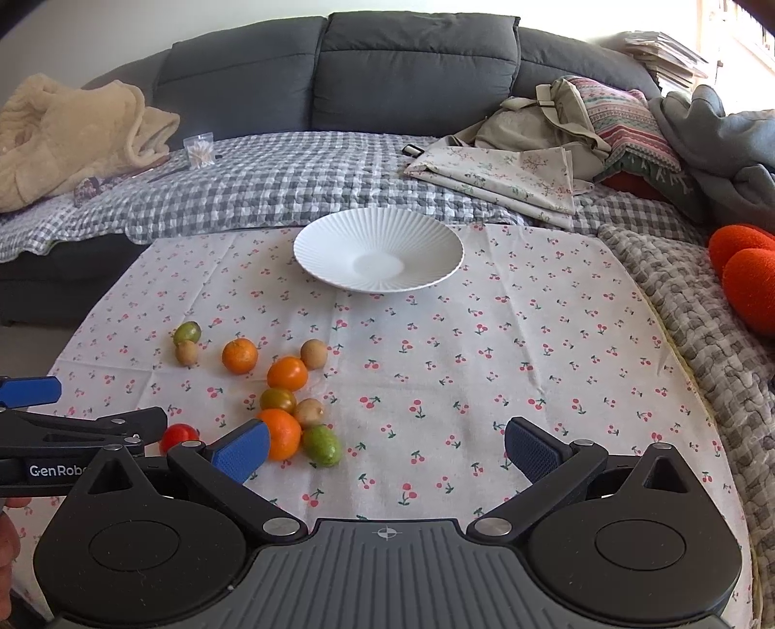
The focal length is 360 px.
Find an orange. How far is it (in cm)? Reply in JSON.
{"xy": [281, 433], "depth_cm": 26.0}
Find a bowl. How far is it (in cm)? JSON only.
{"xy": [378, 249], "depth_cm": 49.9}
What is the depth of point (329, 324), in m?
0.395
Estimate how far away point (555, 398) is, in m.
0.317
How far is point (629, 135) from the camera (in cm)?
53.1
